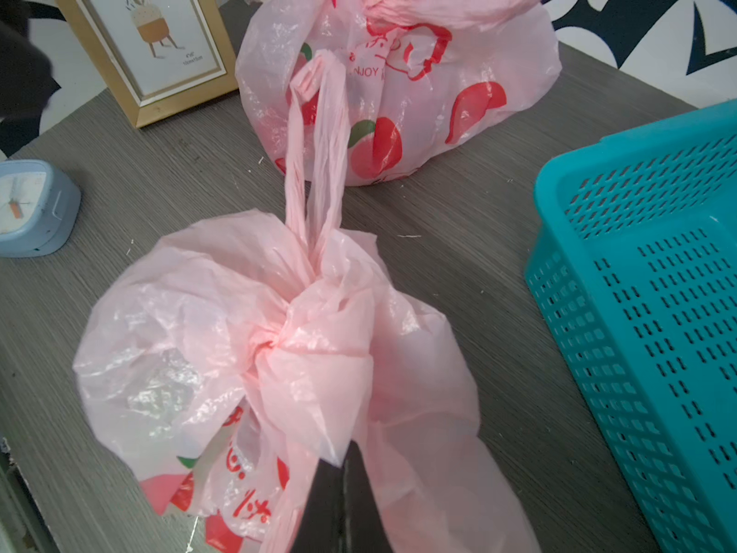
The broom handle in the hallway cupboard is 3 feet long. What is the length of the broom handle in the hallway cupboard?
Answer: The broom handle is 3 feet long.
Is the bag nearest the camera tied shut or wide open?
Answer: Tied shut
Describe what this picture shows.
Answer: Two pinkish plastic bags with red fruit prints sit on a grey wood-grain surface, with a teal basket, a gold-framed picture and a small blue object around them.
Find the depth of the pink bag at <186, 345>. Use millimetres. Tell me briefly.
Answer: It's 106 millimetres away.
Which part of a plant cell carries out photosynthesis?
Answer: The chloroplast
Distance, the spot at <277, 348> to the pink bag at <186, 345>, in millimetres? Tell me briefly.
Answer: roughly 38 millimetres
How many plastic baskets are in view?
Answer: There is one plastic basket.
Let me know the depth of the spot at <153, 373>. Use millimetres. Tell me briefly.
Answer: Close to 113 millimetres.
